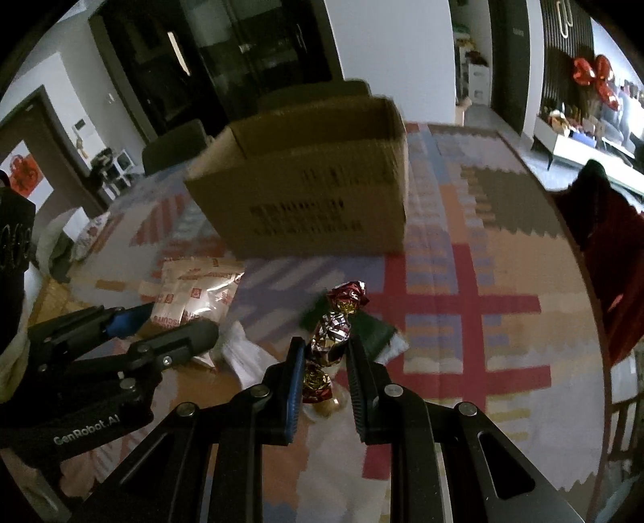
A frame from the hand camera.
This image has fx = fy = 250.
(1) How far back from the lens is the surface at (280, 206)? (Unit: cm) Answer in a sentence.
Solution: The z-distance from the camera to the surface at (280, 206) is 24.5 centimeters.
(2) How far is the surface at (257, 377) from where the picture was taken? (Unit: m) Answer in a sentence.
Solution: From the viewpoint of this photo, the surface at (257, 377) is 0.234 meters away.
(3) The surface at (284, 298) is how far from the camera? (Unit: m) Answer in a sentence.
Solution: Looking through the camera, the surface at (284, 298) is about 0.292 meters away.
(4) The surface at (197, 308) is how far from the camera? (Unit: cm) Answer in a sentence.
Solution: In this image, the depth of the surface at (197, 308) is roughly 12.6 centimeters.
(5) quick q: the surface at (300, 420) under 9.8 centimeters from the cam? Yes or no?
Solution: no
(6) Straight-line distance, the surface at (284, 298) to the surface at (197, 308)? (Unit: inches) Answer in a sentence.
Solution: The distance of the surface at (284, 298) from the surface at (197, 308) is about 6.6 inches.
